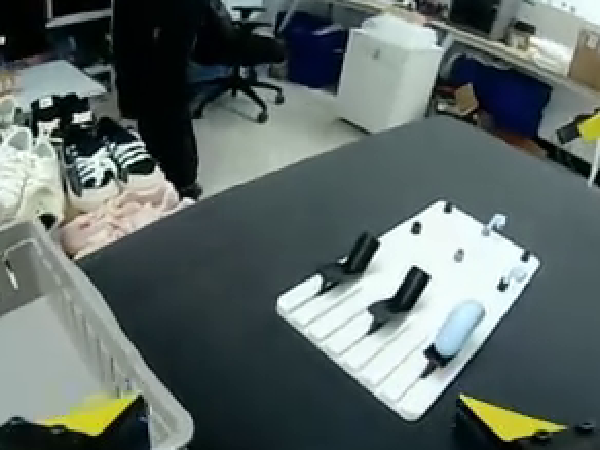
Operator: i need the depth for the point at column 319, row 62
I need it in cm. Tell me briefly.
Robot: That's 314.1 centimetres.
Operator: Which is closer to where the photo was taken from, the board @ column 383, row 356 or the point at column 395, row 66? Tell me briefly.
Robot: The board @ column 383, row 356 is closer.
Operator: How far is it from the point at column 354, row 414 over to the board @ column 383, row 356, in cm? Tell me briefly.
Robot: It's about 5.8 centimetres.
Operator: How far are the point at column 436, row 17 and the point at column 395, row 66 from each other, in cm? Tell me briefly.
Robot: Around 90.3 centimetres.
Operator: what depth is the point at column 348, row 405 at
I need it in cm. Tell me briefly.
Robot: That's 30.7 centimetres.
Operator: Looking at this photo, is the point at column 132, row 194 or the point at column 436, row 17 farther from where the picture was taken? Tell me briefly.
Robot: The point at column 436, row 17 is the farther one.
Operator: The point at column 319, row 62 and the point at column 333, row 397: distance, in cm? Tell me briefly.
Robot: Best guess: 314.5 centimetres.
